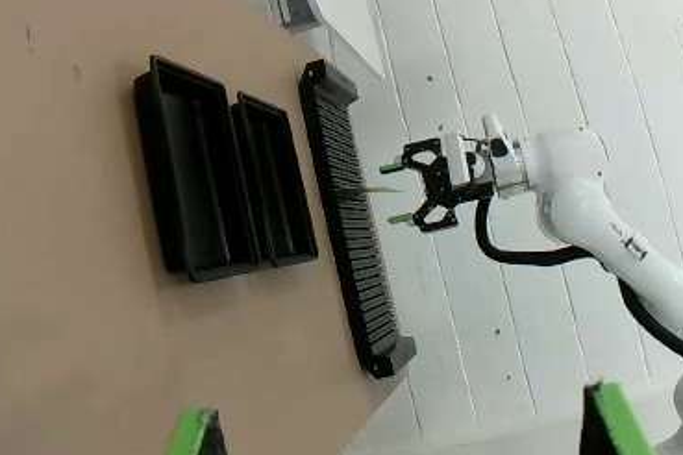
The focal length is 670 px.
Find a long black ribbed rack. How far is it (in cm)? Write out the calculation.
Location: (324, 89)
Edges: (318, 61), (391, 374)
Size in pixels = sqrt((391 - 318)^2 + (374 - 61)^2) = 321 px
Actual size ≈ 47.0 cm
Depth = focal length * actual size / size in pixels = 670 * 47.0 / 321 = 98.1 cm
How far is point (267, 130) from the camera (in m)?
0.76
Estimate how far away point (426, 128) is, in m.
2.16
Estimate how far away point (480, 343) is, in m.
2.08
